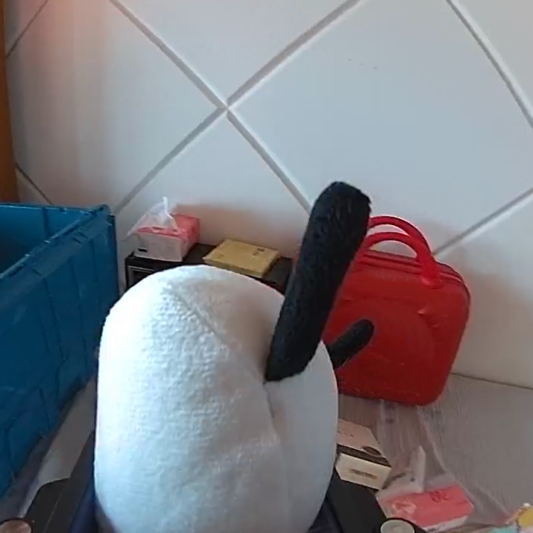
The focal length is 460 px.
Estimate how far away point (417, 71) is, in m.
0.582
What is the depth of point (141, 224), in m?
0.796
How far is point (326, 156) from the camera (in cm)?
71.0
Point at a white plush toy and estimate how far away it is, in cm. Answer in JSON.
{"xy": [215, 372], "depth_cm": 7.8}
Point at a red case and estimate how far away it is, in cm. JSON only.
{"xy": [414, 301], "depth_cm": 63.3}
